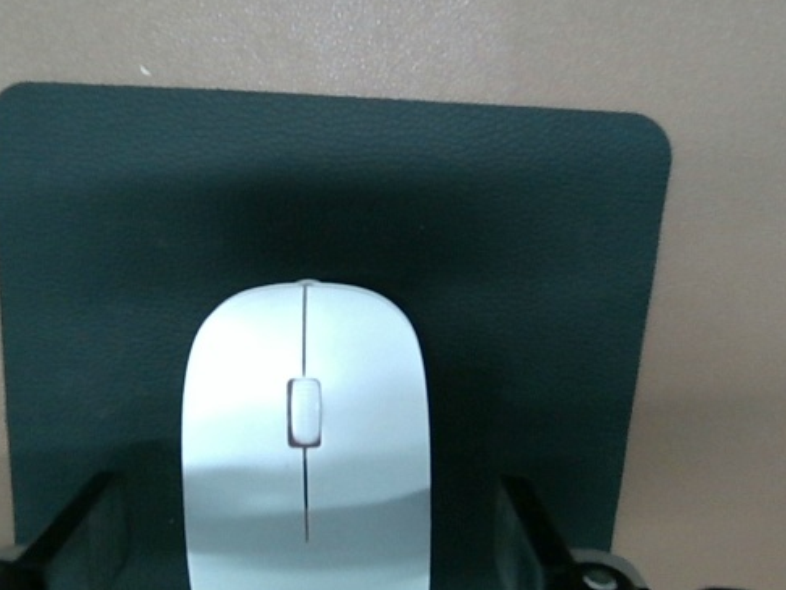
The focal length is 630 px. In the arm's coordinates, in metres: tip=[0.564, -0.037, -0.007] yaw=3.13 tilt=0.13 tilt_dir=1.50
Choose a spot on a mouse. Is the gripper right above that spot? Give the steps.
Mouse: at (306, 419)
Spot straight below the gripper: (313, 489)
Error right in the image ~ 0.000 m
Error up in the image ~ 0.028 m
Image right, in the arm's axes = (cos(yaw), sin(yaw)) = (cos(3.13), sin(3.13)) = (-1.000, 0.012)
Image up, in the arm's axes = (-sin(yaw), cos(yaw)) = (-0.012, -1.000)
Move = error right * image right + error up * image up = 0.000 * (-1.000, 0.012) + 0.028 * (-0.012, -1.000) = (0.000, -0.028) m
Goal = tip + move = (0.564, -0.037) + (0.000, -0.028) = (0.564, -0.065) m
Distance to move = sqrt(0.000**2 + (-0.028)**2) = 0.028 m
Lined up (within 0.02 m)? 0.028 >= 0.02, so no
